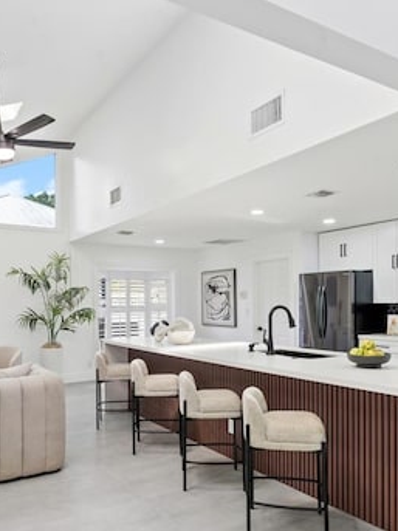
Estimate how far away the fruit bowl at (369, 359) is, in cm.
286.3
